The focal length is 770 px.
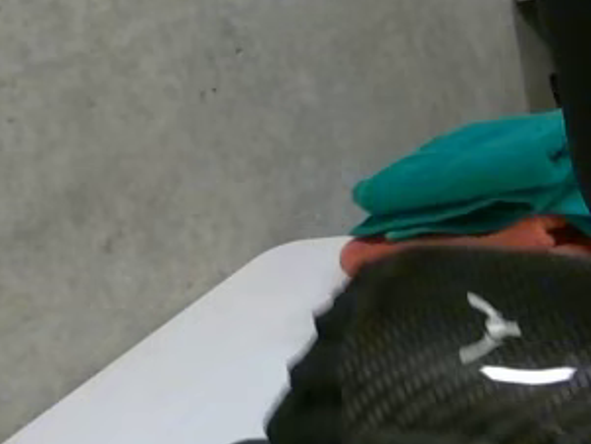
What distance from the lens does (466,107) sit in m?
1.456

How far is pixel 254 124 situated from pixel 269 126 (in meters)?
0.031

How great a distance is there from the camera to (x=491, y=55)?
156.6cm

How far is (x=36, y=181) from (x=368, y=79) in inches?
24.76

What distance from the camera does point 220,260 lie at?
91.7cm

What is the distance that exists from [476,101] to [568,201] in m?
0.956

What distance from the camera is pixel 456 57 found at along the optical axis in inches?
57.07

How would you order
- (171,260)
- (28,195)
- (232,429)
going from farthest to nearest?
1. (171,260)
2. (28,195)
3. (232,429)

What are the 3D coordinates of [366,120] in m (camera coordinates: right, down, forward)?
(0.106, -0.157, 1.191)

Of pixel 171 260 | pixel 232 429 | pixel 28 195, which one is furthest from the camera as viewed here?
pixel 171 260

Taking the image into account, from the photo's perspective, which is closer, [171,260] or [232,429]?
[232,429]

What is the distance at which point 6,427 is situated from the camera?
2.246ft

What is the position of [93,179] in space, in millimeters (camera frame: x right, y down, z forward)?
(-209, -44, 782)

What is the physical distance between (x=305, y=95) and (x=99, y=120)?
0.366 m

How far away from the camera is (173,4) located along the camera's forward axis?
2.925 feet

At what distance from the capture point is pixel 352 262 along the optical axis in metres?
0.689

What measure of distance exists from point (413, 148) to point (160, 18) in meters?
0.559

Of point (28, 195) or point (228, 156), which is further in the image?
point (228, 156)

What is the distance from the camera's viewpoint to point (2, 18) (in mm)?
711

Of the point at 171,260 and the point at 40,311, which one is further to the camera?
the point at 171,260

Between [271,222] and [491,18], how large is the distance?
84.0cm

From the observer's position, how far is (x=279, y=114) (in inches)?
40.50

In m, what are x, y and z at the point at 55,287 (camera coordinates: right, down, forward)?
(-0.233, 0.064, 0.736)
